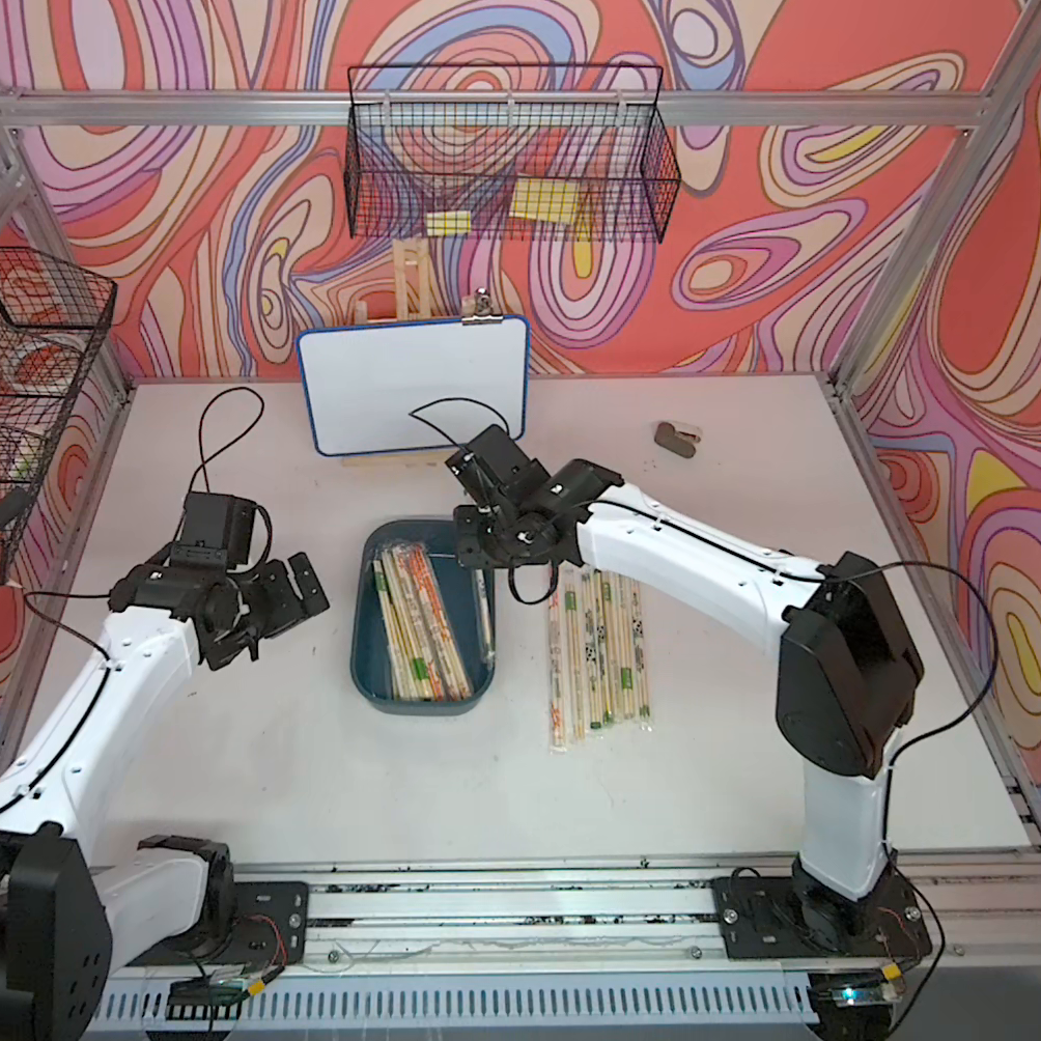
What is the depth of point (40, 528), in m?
1.05
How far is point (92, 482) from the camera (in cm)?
116.3
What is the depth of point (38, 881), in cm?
39.2
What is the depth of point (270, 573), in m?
0.77
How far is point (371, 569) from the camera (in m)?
0.97
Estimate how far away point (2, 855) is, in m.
0.42
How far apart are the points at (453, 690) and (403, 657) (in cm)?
7.0
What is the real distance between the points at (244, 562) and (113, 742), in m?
0.23
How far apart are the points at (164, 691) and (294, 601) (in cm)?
22.4
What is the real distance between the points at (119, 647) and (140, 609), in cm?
3.6
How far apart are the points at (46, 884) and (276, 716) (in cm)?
50.5
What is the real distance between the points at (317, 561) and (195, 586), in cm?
42.6
